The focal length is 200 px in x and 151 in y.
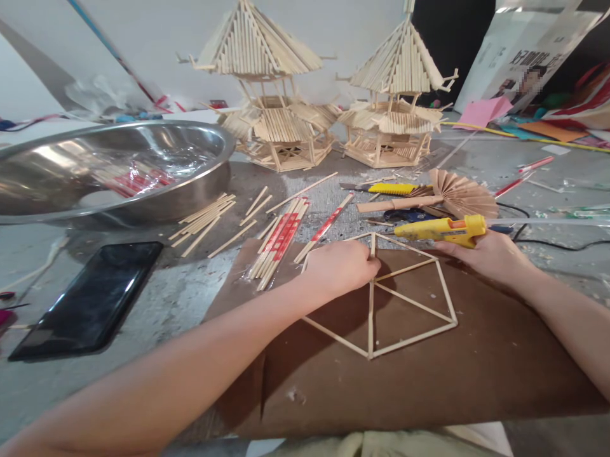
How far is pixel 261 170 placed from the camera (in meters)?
0.473

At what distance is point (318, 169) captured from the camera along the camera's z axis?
452 mm

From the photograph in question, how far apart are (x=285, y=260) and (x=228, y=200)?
0.202 meters

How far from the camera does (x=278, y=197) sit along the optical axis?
1.309ft

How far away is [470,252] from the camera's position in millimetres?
191

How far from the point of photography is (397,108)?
398 mm

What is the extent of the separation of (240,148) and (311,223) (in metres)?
0.291

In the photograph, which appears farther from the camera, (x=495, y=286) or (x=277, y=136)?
(x=277, y=136)

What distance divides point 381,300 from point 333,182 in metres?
0.302

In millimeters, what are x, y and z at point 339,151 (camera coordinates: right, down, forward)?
(86, -256, 491)

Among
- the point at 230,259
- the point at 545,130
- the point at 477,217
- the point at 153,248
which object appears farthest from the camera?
the point at 545,130

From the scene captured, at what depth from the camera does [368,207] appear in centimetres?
29.2

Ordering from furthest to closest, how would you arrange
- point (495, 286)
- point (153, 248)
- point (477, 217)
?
point (153, 248)
point (495, 286)
point (477, 217)

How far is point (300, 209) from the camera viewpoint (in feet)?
1.189

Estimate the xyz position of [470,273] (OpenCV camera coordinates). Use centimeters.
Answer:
(21.6, 8.0, 22.4)

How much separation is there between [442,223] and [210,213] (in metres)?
0.365

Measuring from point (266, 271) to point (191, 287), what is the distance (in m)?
0.095

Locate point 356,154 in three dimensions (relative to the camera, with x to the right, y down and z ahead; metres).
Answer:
(0.120, -0.231, 0.454)

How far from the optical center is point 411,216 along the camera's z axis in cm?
29.0

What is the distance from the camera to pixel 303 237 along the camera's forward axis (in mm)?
322

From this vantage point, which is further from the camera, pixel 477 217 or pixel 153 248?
pixel 153 248

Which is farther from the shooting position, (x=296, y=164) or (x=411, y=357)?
(x=296, y=164)

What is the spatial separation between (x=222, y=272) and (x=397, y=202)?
0.282 meters
